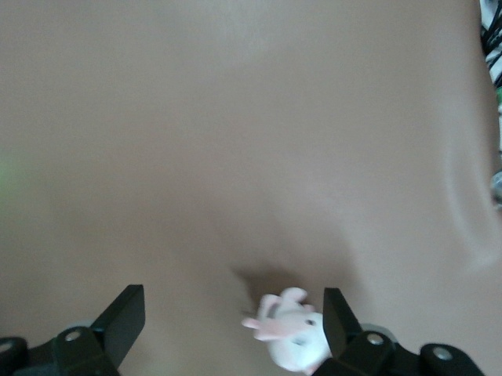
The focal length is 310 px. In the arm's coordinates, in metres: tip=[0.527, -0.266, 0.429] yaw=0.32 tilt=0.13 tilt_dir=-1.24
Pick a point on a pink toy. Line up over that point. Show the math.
Pink toy: at (286, 324)
Where the gripper would land: (247, 176)
Offset right in the picture ≈ 0.067 m
Offset up in the picture ≈ -0.266 m
Picture right, in the arm's axes = (cos(yaw), sin(yaw)) = (cos(0.32), sin(0.32)) = (0.949, 0.315)
Picture up, in the arm's axes = (-sin(yaw), cos(yaw)) = (-0.315, 0.949)
Move = offset right * picture right + offset up * picture up = 0.067 * (0.949, 0.315) + (-0.266) * (-0.315, 0.949) = (0.147, -0.231) m
Goal = tip + move = (0.527, -0.266) + (0.147, -0.231) = (0.674, -0.497) m
Distance to move = sqrt(0.147^2 + (-0.231)^2) = 0.274 m
Lined up before the move (within 0.02 m)? 0.274 >= 0.02, so no
